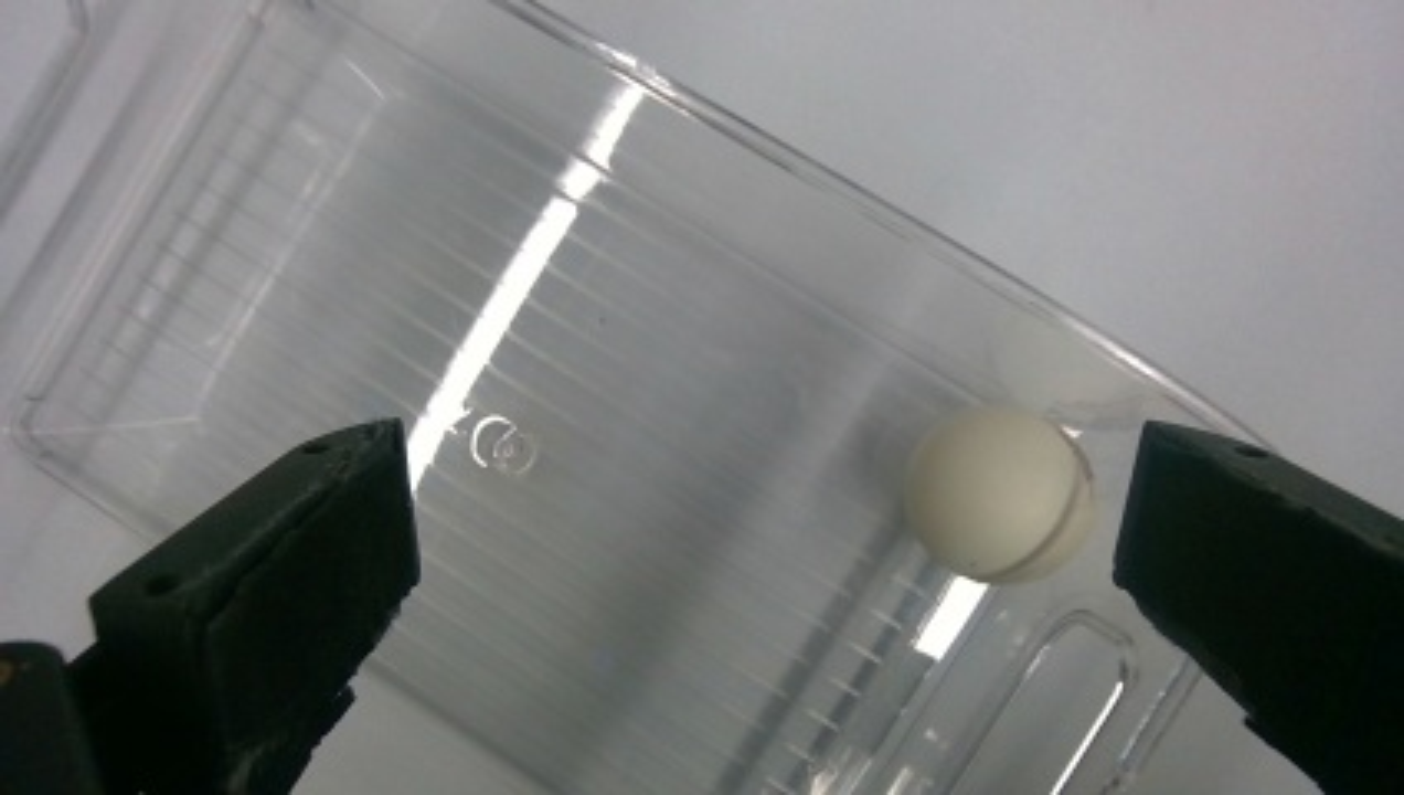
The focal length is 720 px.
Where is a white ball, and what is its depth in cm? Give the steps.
Location: (1001, 491)
Opposite edges: (1000, 409), (1000, 584)
Size in pixels = 584 - 409 = 175 px
Real size ≈ 3.7 cm
Distance = focal length × real size / size in pixels = 720 × 3.7 / 175 = 15.2 cm
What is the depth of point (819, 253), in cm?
19.1
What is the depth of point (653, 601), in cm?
19.4
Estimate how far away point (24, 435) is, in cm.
20.7
